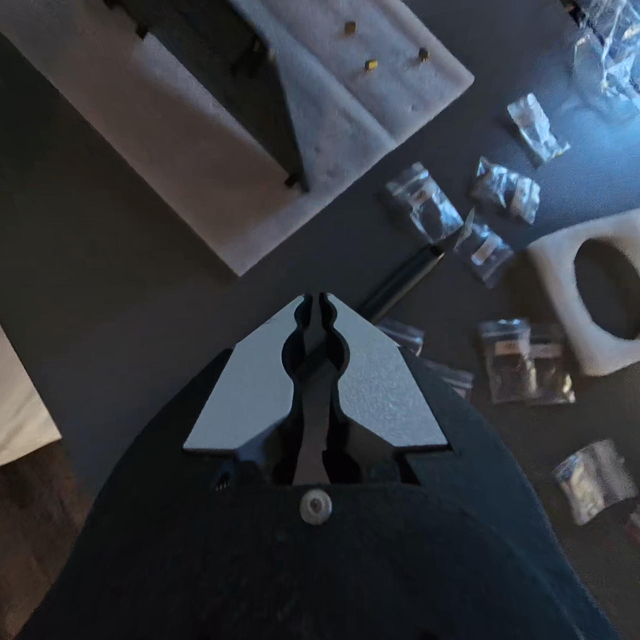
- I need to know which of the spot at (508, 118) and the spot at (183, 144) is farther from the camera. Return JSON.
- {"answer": "spot at (508, 118)"}
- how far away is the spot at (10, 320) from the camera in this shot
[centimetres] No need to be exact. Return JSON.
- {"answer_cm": 16}
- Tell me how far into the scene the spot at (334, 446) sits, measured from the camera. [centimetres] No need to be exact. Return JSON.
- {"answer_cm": 18}
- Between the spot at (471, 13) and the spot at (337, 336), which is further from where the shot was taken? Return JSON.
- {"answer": "spot at (471, 13)"}
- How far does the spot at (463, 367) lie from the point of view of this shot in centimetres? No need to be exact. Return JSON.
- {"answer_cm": 20}
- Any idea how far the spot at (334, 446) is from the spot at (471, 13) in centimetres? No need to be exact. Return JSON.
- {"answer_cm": 42}
